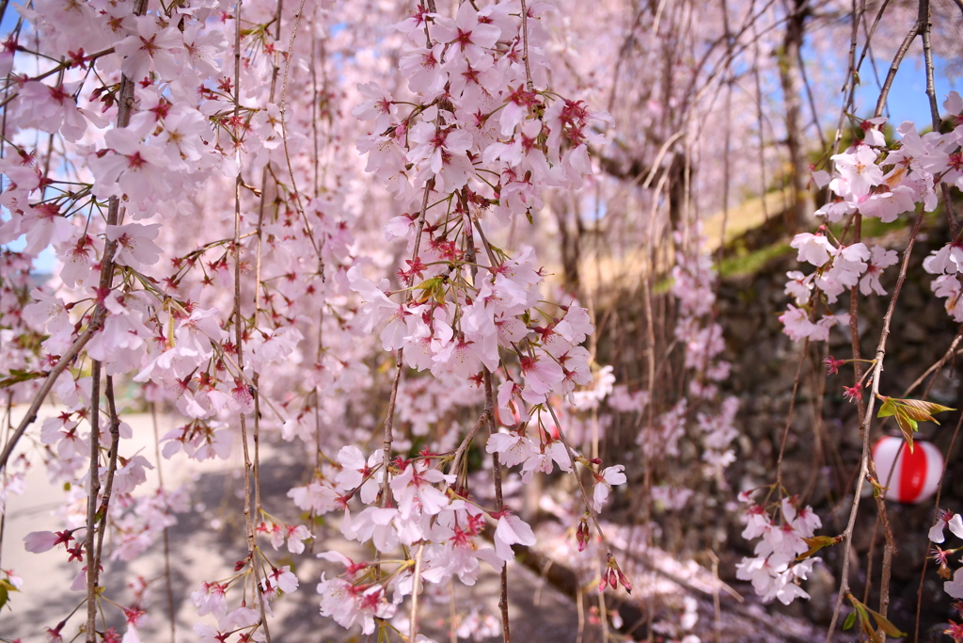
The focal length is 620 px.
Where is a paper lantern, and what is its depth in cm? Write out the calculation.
Position in the image: (907, 469)
Edges: (873, 446), (935, 487)
Apparent size = sqrt((935 - 873)**2 + (487 - 446)**2) = 74 px
Real size ~ 26.0 cm
Distance = focal length * real size / apparent size = 620 * 26.0 / 74 = 217.8 cm
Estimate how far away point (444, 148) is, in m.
0.832
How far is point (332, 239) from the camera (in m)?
1.345
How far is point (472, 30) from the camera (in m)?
0.838
